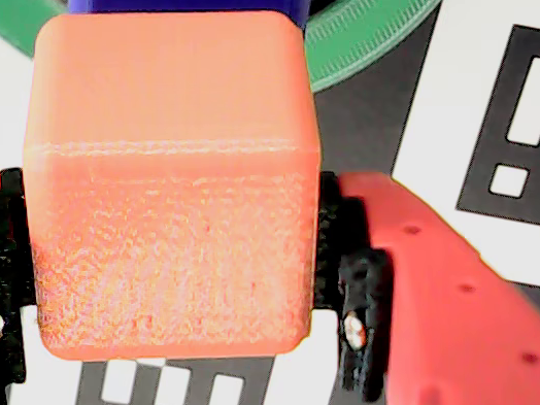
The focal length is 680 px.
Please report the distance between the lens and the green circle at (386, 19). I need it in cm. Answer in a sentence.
The distance between the lens and the green circle at (386, 19) is 10.2 centimeters.

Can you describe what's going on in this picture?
An orange-pink block with rounded edges sits between black gripper fingers, filling much of the view. Behind it are something dark blue and a curved green piece, and a red part with small holes is on the right. Black-and-white printed markings cover the surface below.

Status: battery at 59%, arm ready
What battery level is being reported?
59%

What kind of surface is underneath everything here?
A flat surface with black-and-white printed patterns

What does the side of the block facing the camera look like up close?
Its lower part looks rough and speckled, with fine uneven lines and a mottled finish.

